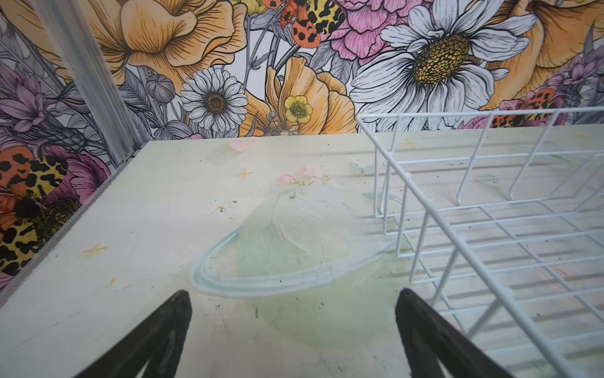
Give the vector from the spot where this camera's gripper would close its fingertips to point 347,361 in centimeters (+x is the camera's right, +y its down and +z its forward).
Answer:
(4.1, 7.7, 6.7)

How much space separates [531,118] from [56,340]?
34.45 inches

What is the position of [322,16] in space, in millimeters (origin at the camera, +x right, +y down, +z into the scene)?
(48, -263, 360)

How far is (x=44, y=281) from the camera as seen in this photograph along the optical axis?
208 millimetres

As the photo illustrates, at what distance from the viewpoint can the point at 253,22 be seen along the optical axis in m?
0.358

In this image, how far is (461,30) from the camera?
1.275 feet

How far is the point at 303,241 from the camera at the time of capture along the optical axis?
245 millimetres

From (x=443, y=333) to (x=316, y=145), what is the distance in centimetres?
36.4

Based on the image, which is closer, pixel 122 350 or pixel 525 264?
pixel 122 350

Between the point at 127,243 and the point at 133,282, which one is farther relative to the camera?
the point at 127,243

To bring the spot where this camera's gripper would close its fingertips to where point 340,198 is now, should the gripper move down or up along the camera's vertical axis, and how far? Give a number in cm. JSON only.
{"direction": "up", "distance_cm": 2.9}

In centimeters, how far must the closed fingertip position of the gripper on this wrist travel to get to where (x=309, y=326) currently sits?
10.7

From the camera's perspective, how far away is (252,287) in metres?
0.204

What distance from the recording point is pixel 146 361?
0.069 meters

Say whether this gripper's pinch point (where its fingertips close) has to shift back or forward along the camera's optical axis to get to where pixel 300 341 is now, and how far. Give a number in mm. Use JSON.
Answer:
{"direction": "forward", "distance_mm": 78}

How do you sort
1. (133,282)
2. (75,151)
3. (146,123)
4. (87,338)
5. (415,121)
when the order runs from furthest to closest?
1. (415,121)
2. (146,123)
3. (75,151)
4. (133,282)
5. (87,338)

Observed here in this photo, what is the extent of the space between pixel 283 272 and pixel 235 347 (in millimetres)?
70

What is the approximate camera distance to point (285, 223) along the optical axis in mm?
264

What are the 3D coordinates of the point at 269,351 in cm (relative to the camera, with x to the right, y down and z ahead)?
(-2.0, 12.4, 16.7)

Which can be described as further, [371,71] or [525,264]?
[371,71]

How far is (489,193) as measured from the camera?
1.013 ft

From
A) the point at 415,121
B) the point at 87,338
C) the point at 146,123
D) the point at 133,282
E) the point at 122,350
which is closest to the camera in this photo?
the point at 122,350

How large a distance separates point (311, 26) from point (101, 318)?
1.480ft

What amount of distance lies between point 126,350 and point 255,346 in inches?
5.17

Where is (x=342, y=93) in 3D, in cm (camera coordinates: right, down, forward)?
(9.8, -17.1, 43.6)

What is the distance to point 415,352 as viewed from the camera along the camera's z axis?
3.40 inches

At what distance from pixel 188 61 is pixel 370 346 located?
463mm
